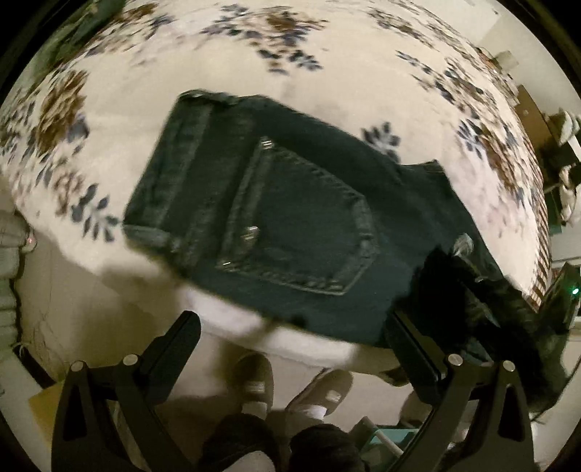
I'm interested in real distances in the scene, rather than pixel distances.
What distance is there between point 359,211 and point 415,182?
0.076 metres

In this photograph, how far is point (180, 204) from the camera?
5.72 inches

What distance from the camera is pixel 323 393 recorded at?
0.594 metres

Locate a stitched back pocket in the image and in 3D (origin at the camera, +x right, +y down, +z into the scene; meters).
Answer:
[298, 225], at (0.006, -0.014, 0.159)

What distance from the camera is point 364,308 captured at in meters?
0.170

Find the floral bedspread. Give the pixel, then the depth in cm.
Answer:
(327, 65), 19.5 cm

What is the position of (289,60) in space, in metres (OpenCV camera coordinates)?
(0.000, -0.214, 0.189)

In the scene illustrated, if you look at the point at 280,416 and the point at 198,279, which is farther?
the point at 280,416

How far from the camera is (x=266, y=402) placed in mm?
529

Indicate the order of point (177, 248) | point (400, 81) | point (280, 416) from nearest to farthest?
point (177, 248)
point (400, 81)
point (280, 416)

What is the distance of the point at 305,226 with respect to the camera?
0.526ft

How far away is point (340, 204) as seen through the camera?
168 millimetres

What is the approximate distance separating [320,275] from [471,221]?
0.696 ft

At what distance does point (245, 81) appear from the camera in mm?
184

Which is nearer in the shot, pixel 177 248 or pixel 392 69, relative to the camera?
pixel 177 248

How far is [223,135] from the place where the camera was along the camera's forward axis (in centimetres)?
15.0

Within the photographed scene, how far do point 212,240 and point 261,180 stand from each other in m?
0.056

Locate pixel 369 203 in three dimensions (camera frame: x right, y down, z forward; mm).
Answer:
(67, -35, 175)

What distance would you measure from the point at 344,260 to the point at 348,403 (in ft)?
2.489
